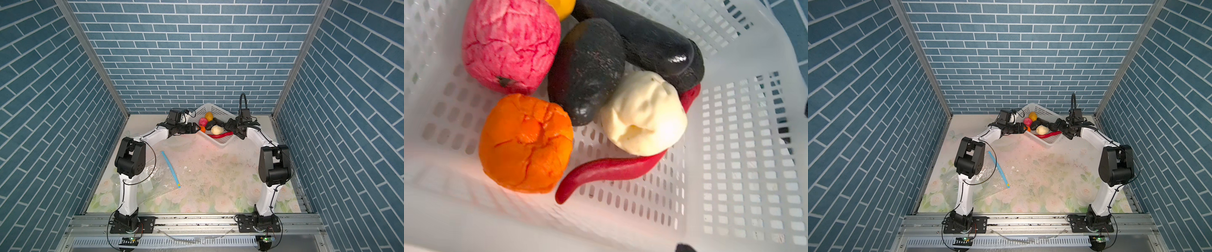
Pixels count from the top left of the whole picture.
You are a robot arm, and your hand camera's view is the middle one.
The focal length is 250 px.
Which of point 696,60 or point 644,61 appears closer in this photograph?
point 644,61

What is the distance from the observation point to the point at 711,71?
330 mm

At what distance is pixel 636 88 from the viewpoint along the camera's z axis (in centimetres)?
19.5

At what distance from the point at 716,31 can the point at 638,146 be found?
184mm

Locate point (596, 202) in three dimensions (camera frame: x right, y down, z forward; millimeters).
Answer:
(-10, 60, 216)

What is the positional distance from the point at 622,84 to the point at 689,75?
8.3 centimetres

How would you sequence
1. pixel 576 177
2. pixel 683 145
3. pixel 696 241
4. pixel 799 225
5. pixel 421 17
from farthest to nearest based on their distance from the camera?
pixel 683 145, pixel 696 241, pixel 799 225, pixel 576 177, pixel 421 17

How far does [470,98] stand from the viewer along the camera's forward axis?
0.166 m

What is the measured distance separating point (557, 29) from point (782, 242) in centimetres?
23.7

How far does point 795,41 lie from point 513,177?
2.025ft

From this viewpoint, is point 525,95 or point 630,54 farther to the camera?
point 630,54

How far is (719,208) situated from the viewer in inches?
10.69

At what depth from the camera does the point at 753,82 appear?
29.6 cm

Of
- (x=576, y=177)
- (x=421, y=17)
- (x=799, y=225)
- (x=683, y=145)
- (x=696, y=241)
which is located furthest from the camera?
(x=683, y=145)

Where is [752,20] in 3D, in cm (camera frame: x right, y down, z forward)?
(15.3, -10.6, 28.7)

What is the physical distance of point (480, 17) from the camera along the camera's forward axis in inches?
5.05

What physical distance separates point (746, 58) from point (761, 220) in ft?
0.533

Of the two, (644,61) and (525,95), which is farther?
(644,61)

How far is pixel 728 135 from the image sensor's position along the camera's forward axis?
294 mm

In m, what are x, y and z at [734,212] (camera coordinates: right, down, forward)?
(0.118, 0.076, 0.262)

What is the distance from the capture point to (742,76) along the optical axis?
1.006 ft

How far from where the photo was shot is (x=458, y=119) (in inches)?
6.24

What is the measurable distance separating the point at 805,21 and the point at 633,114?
0.521 m
